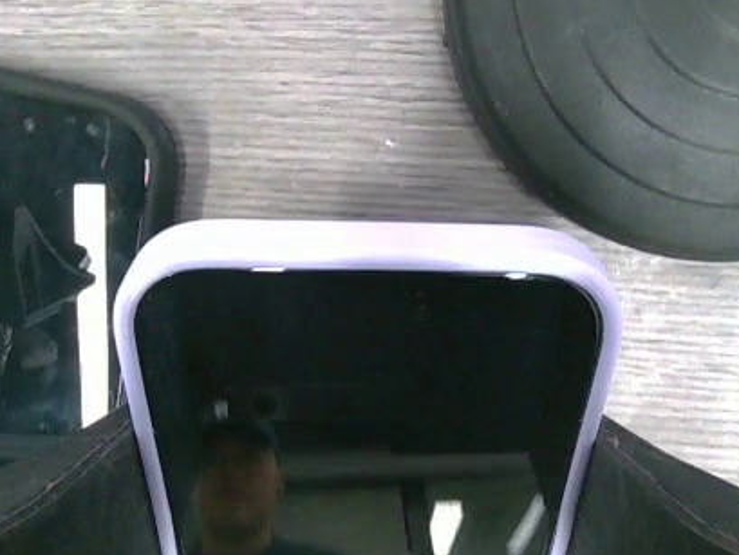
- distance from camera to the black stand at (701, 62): 13 centimeters
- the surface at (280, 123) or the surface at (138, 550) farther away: the surface at (280, 123)
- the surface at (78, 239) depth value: 15 centimeters
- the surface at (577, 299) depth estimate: 10 centimeters
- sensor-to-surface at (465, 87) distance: 15 centimeters
